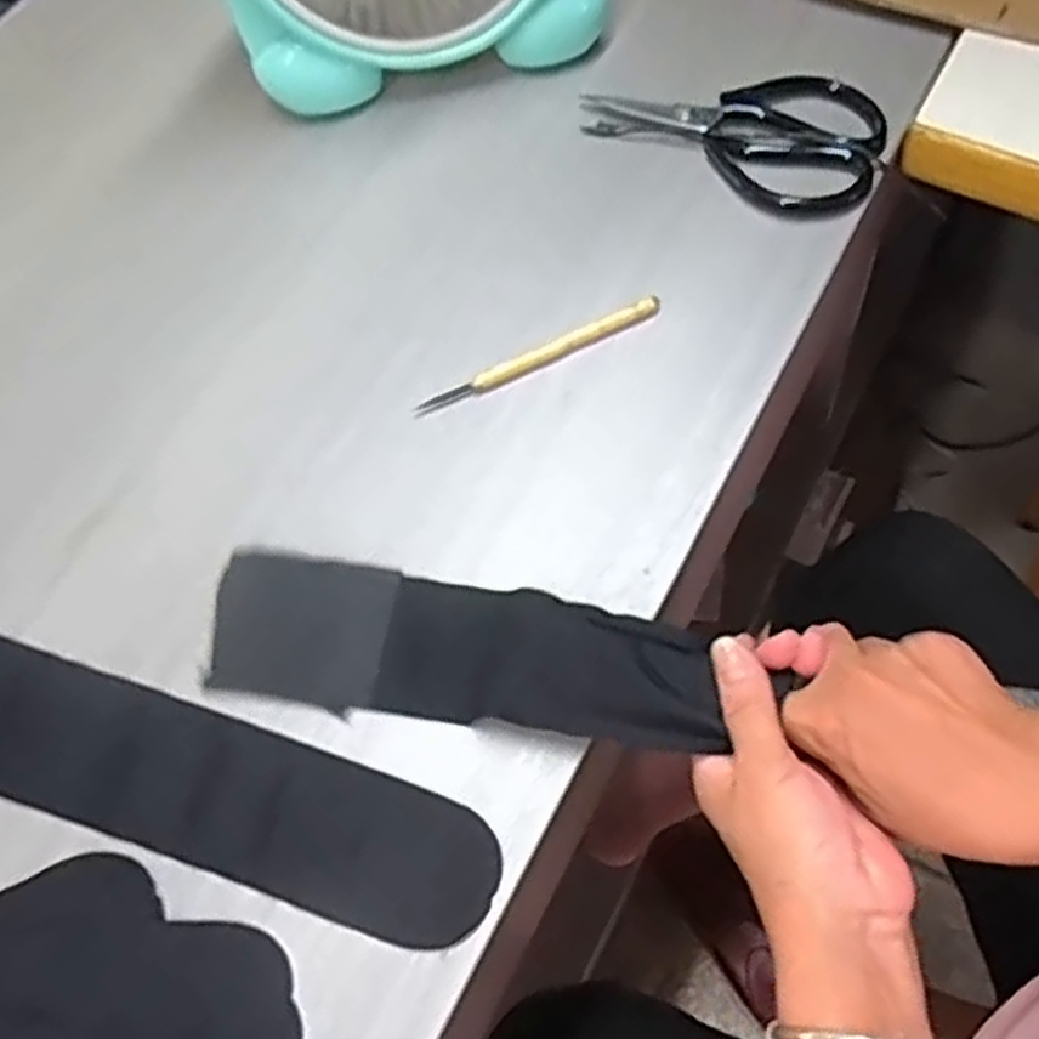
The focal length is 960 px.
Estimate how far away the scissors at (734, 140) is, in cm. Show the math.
Edges: (585, 132), (888, 132)
Real size across the view ≈ 18.4 cm
Apparent size = 888 − 585 = 303 px
Distance = focal length × real size / apparent size = 960 × 18.4 / 303 = 58.3 cm
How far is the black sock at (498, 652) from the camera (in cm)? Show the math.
Edges: (214, 623), (719, 696)
Real size across the view ≈ 24.5 cm
Apparent size = √((719 − 214)² + (696 − 623)²) = 510 px
Distance = focal length × real size / apparent size = 960 × 24.5 / 510 = 46.1 cm
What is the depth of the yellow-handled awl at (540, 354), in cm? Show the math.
Edges: (416, 416), (660, 303)
Real size across the view ≈ 15.0 cm
Apparent size = √((660 − 416)² + (416 − 303)²) = 269 px
Distance = focal length × real size / apparent size = 960 × 15.0 / 269 = 53.5 cm
